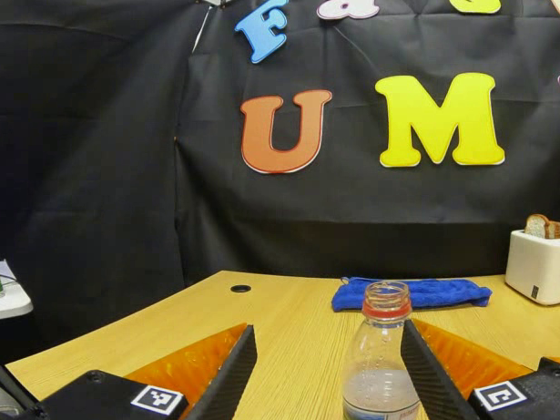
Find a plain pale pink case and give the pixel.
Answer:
not in this picture
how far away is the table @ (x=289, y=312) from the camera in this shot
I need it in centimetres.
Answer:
53.9 centimetres
